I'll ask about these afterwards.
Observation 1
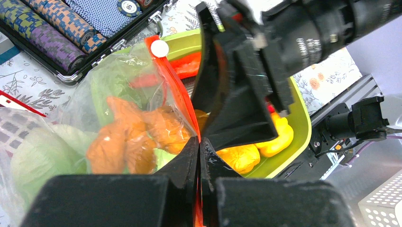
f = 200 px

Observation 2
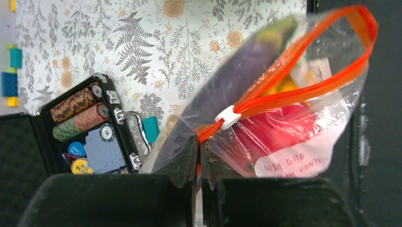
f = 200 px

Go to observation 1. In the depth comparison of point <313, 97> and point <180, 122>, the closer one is point <180, 122>.
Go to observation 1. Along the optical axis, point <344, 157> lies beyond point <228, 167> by 44.4 cm.
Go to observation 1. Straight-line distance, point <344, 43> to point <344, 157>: 49.5 cm.
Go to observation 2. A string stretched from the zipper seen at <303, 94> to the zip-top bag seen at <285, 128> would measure 2.5 cm.
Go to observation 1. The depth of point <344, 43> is 15.3 cm.
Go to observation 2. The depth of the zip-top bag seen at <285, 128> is 13.3 cm.
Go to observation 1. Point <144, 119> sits 16.8 cm from the camera.
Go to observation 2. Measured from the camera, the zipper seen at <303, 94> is 13.1 cm away.
